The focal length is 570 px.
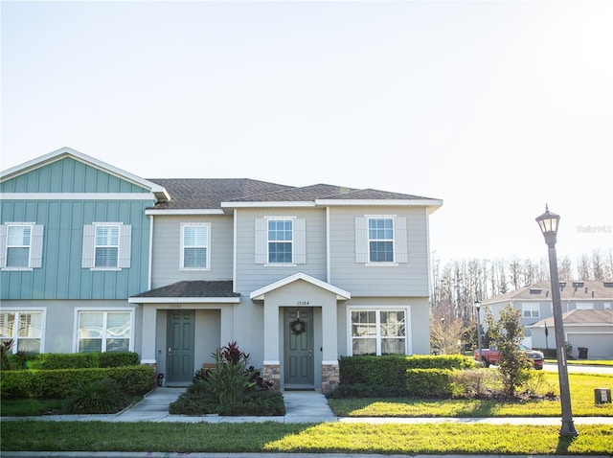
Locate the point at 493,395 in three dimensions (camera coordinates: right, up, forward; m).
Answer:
(5.06, -4.49, 15.45)

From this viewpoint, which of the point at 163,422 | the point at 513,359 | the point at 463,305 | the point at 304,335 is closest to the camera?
the point at 163,422

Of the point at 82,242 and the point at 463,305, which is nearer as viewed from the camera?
the point at 82,242

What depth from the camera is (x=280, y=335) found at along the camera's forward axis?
18.0 metres

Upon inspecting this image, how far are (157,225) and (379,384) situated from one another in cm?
893

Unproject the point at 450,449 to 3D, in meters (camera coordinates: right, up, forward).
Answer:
(2.47, -3.79, 9.81)

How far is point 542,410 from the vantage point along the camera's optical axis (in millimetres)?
13461

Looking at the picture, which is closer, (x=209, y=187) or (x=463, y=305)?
(x=209, y=187)

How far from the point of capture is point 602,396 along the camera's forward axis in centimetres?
1448

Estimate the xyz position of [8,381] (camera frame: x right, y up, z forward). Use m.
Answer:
(-8.13, -4.16, 15.59)

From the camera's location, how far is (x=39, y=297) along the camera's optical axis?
18.4m

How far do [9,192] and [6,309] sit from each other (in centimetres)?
385

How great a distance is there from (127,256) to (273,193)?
5.27 metres

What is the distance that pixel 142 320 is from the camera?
723 inches

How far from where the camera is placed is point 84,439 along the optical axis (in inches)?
410

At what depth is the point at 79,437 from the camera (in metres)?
10.6

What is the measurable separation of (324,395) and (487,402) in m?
4.44

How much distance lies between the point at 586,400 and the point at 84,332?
15.1 meters

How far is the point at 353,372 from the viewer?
1712cm

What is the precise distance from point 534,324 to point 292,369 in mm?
35207

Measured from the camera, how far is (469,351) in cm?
5066

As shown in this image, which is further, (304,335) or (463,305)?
(463,305)

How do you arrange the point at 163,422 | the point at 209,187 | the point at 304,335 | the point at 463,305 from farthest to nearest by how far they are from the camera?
1. the point at 463,305
2. the point at 209,187
3. the point at 304,335
4. the point at 163,422
